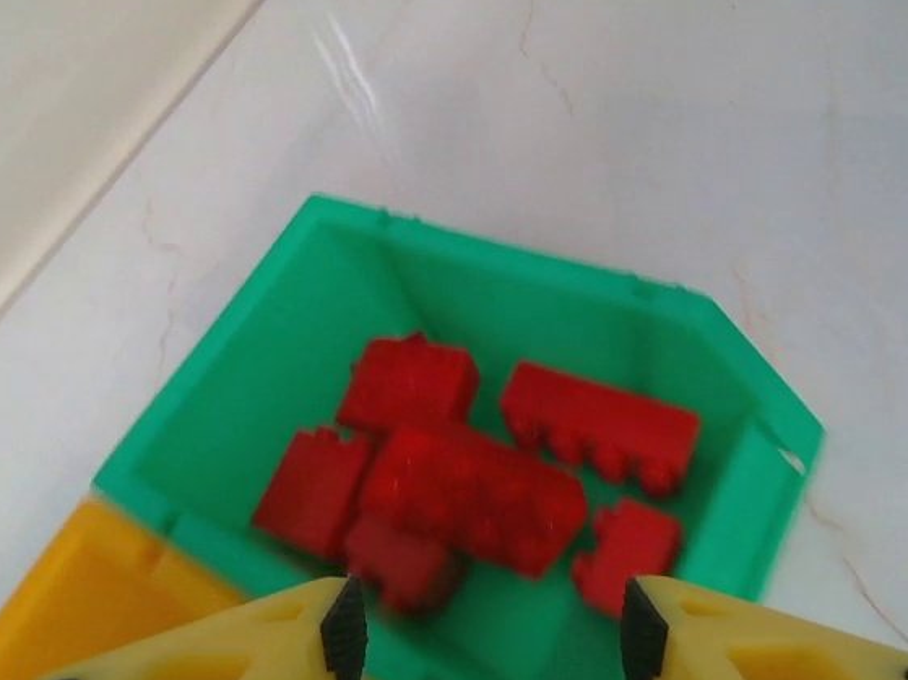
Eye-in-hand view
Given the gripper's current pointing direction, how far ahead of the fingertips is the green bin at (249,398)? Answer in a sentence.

Looking down the gripper's axis, the fingertips are behind the green bin at (249,398) by 4.5 inches.

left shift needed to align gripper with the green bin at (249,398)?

Yep

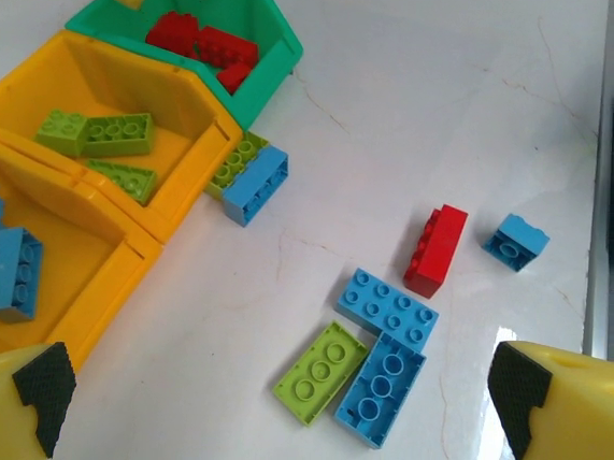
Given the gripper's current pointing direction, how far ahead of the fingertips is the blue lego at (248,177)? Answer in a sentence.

Looking down the gripper's axis, the fingertips are behind the blue lego at (248,177) by 9.6 inches.

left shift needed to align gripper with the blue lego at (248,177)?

Yep

